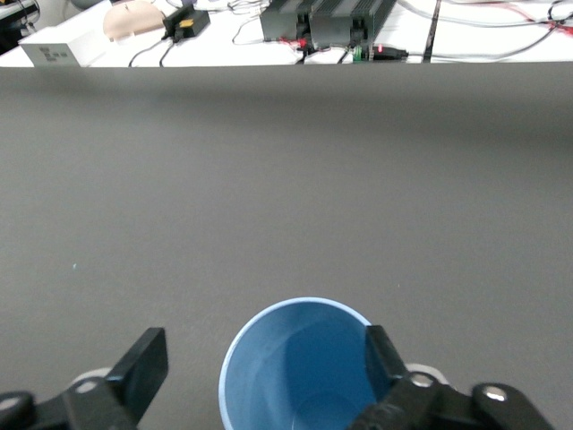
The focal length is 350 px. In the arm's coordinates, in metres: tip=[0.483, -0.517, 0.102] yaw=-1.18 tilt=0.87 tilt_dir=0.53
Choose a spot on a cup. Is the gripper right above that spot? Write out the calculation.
Cup: pixel (301, 367)
Going straight down, the gripper lands at: (295, 402)
Gap right in the image ≈ 0.008 m
Gap up in the image ≈ 0.013 m
Image right, in the arm's axes = (cos(yaw), sin(yaw)) = (cos(-1.18), sin(-1.18)) = (0.381, -0.925)
Image up, in the arm's axes = (-sin(yaw), cos(yaw)) = (0.925, 0.381)
Move = gap right · image right + gap up · image up = 0.008 · (0.381, -0.925) + 0.013 · (0.925, 0.381) = (0.015, -0.002) m
Goal = tip + move = (0.483, -0.517) + (0.015, -0.002) = (0.498, -0.519) m
Length of the move = √(0.015² + (-0.002)²) = 0.015 m
Lined up (within 0.02 m)? 0.015 < 0.02, so yes
